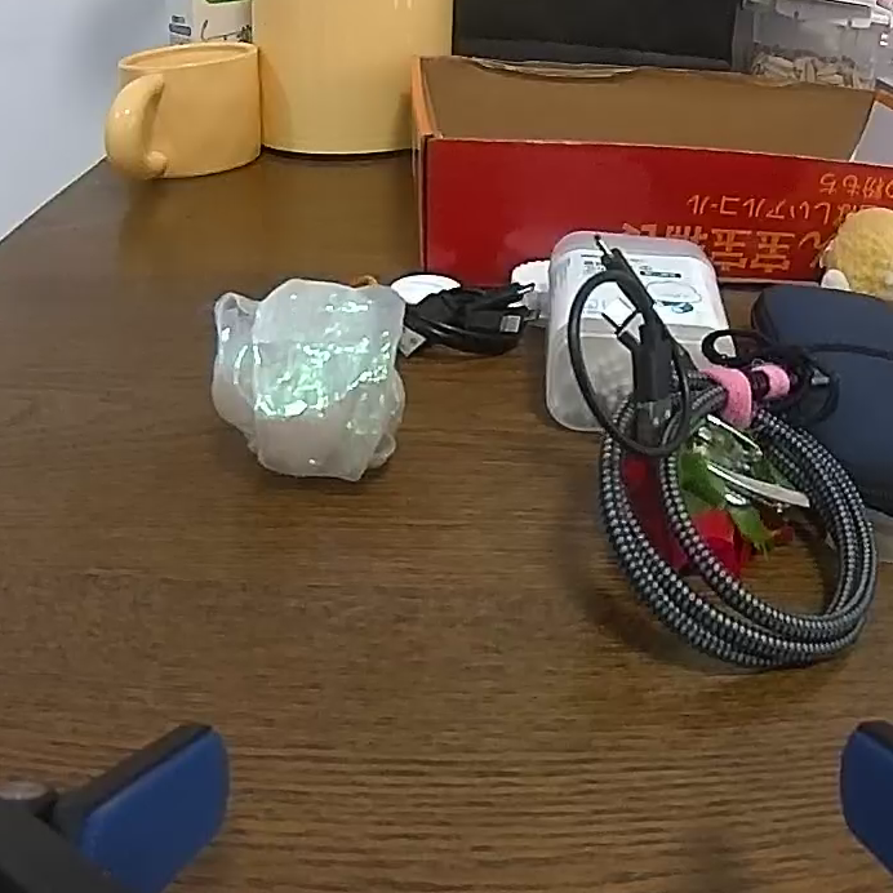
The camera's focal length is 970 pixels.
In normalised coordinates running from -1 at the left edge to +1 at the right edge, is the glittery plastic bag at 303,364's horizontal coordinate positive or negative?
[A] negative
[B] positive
A
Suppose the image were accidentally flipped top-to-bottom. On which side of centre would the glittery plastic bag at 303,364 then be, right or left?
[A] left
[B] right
A
